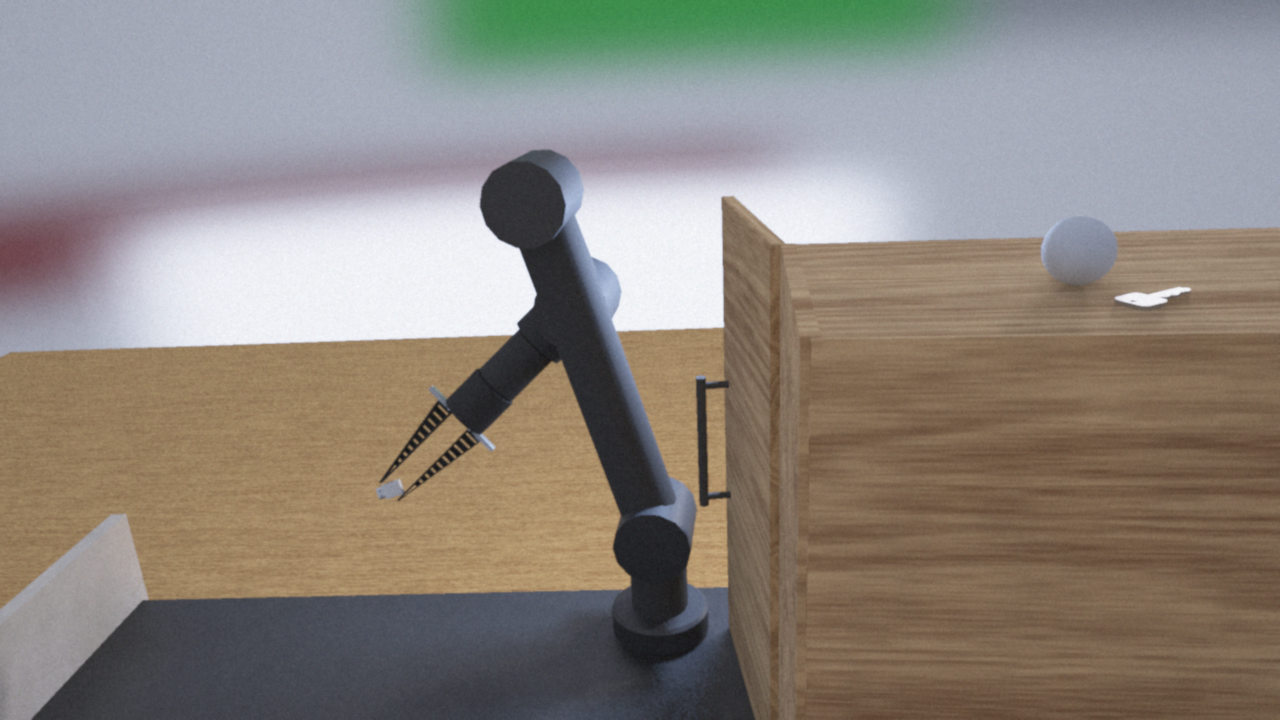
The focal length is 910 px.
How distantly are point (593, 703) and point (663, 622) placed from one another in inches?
5.04

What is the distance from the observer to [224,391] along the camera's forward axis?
4.68 m

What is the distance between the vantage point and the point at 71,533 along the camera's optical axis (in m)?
3.34

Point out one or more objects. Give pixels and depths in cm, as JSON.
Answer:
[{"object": "plug", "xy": [390, 489], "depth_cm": 110.7}]

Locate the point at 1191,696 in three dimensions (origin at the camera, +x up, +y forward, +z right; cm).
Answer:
(-20.1, 54.7, 33.0)

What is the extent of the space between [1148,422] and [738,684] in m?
0.64

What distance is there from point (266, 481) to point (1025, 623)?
3.59 m

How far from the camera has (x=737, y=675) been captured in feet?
3.40

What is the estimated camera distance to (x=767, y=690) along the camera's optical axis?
2.881ft

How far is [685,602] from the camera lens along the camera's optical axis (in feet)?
3.61

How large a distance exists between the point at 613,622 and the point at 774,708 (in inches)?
11.32

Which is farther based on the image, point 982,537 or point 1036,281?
point 1036,281

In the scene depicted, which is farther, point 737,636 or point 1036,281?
point 737,636

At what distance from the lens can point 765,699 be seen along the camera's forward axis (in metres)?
0.89

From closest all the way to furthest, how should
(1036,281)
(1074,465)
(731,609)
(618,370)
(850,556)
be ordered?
(1074,465) < (850,556) < (1036,281) < (618,370) < (731,609)

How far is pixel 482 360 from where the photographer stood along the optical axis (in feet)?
16.24

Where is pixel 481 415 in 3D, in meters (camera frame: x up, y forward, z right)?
(-0.065, 1.074, -0.186)

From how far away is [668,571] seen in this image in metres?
1.04
